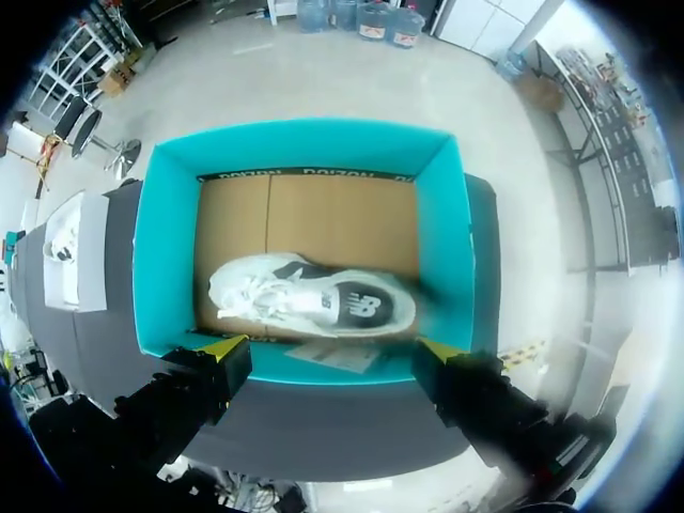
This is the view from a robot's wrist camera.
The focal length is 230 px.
the depth at the shoebox seen at [345, 192]? Reply in plain English.
Answer:
The depth is 14.2 in.
How wide do my fingers need to spread to hold the shoe seen at [276, 289]? Reply in plain English.
Answer:
About 3.4 in.
Along the viewing direction, how far away is the shoe seen at [276, 289]? Reply in plain English.
Answer:
About 10.3 in from the camera.
